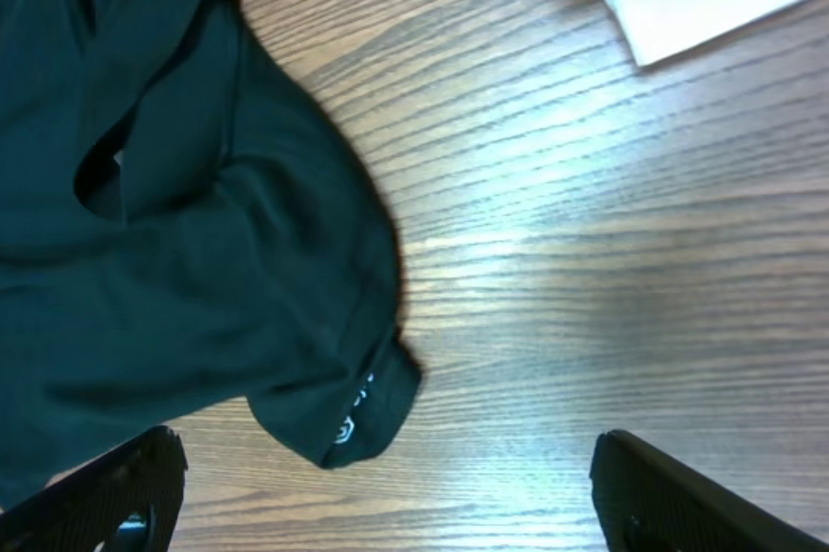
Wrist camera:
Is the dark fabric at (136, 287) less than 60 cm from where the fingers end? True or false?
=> true
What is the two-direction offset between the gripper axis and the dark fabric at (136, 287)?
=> left: 19.3 cm / down: 9.7 cm
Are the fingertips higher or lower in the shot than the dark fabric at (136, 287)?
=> lower
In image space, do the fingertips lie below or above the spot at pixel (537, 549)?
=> above
